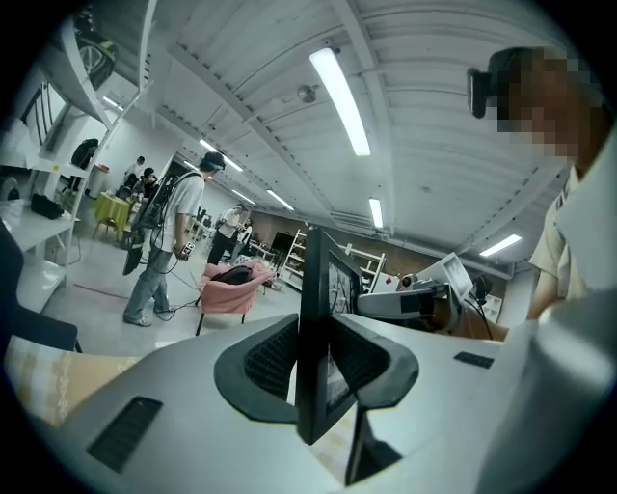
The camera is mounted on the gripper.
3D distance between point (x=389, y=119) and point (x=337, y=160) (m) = 1.2
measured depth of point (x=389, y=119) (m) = 1.2
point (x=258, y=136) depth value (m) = 2.1
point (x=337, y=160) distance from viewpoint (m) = 2.4
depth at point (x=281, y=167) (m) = 3.3
